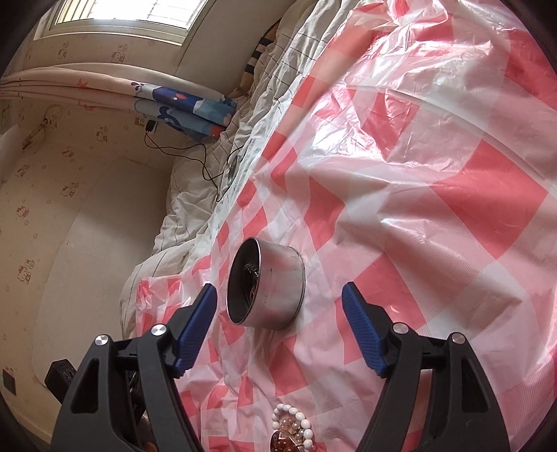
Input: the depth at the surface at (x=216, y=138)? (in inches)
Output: approximately 32.3in
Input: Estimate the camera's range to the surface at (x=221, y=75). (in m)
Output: approximately 0.785m
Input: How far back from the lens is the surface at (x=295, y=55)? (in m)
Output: approximately 0.446m
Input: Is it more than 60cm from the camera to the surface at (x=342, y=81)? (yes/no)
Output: no
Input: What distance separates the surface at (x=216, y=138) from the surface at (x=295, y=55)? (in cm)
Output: approximately 49.8cm
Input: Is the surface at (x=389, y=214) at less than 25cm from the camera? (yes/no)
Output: yes
